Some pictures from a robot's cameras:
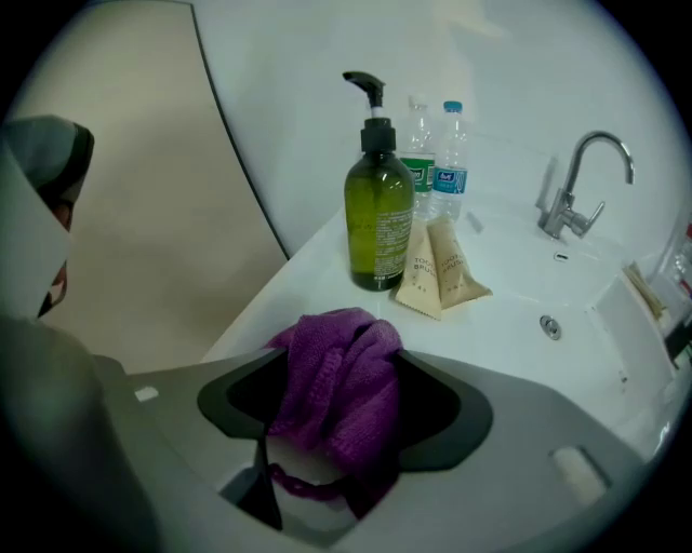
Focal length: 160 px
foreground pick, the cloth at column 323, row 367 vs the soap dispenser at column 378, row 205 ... the cloth
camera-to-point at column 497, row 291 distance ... 15.4 cm
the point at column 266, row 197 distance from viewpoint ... 47.2 cm
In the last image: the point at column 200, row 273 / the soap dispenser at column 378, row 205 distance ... 45.1 cm
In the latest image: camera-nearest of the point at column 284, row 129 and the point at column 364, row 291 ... the point at column 364, row 291
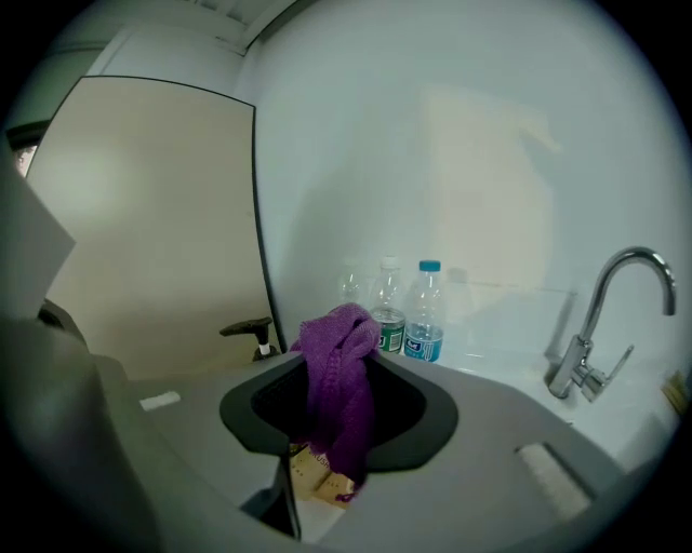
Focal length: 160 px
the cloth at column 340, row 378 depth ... 8.3 cm
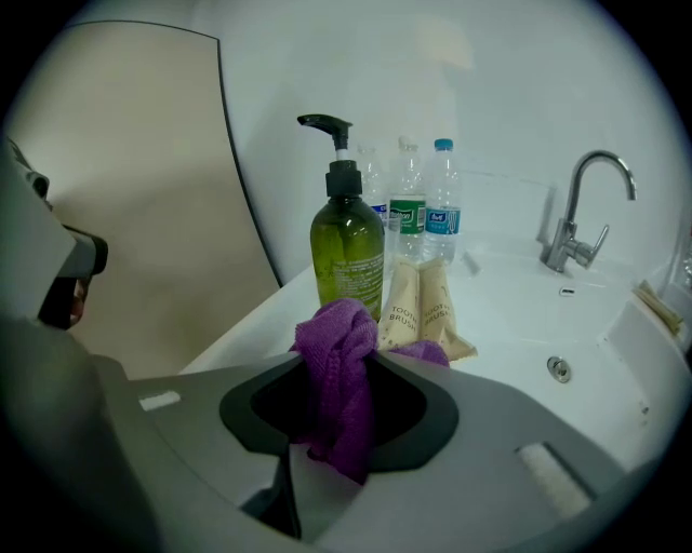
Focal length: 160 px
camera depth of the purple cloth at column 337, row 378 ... 7.6 cm
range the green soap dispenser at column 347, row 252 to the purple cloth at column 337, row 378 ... 7.7 cm
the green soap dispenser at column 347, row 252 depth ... 11.0 cm
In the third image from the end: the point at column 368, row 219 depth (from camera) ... 12.6 cm
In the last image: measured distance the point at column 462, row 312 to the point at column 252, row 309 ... 54.0 cm
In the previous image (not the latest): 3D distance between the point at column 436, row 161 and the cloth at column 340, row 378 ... 36.2 cm
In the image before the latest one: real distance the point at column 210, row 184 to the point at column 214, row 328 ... 50.7 cm
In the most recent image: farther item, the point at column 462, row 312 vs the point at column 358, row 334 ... the point at column 462, row 312
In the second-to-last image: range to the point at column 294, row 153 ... 44.3 cm
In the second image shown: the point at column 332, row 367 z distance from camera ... 8.4 cm
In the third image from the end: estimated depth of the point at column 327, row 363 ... 7.0 cm
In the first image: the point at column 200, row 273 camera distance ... 33.2 cm
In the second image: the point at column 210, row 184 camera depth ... 44.6 cm
